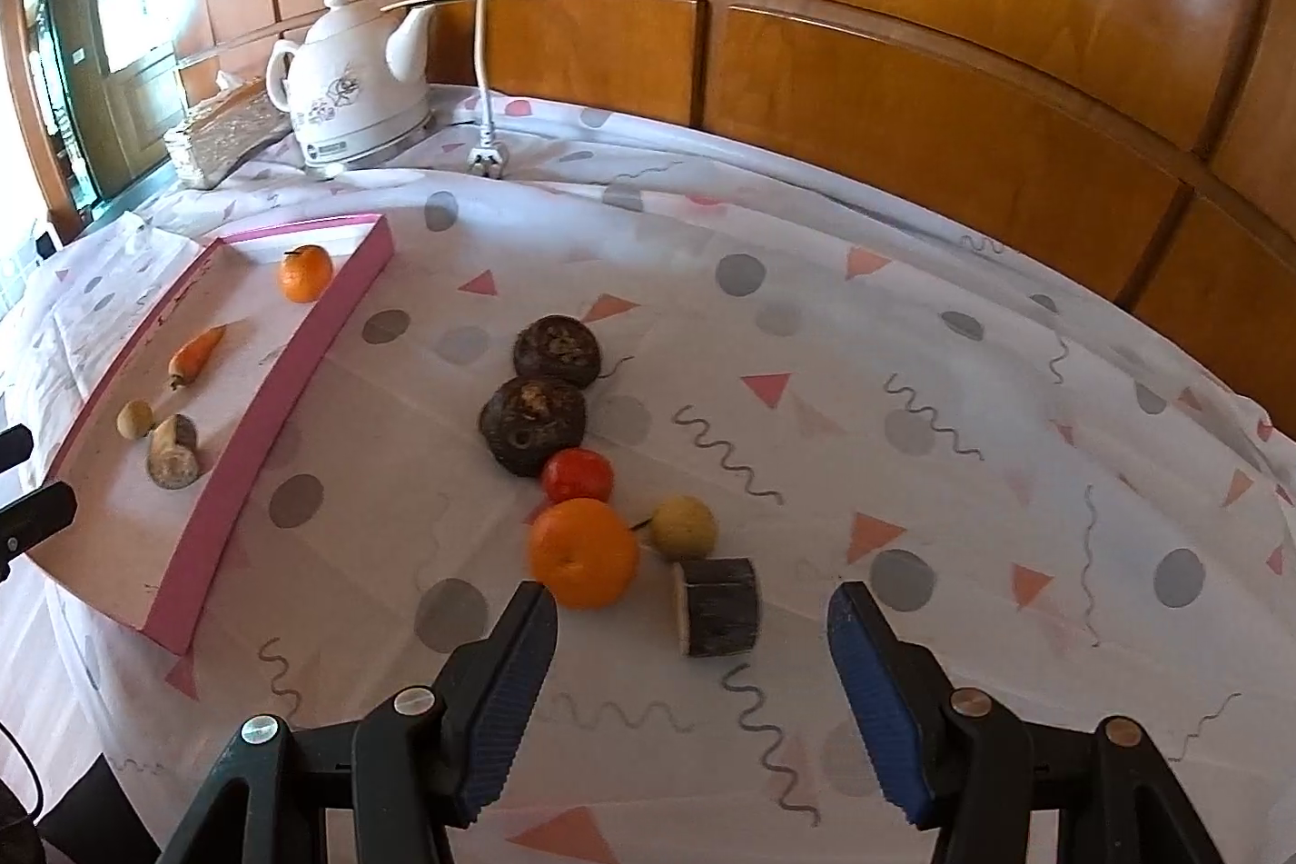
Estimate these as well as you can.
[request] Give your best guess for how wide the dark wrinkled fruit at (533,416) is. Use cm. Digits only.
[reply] 4.9
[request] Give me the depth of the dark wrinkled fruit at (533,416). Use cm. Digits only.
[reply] 23.7
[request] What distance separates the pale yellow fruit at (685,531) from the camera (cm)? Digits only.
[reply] 21.8
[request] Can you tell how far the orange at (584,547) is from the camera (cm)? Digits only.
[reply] 19.4
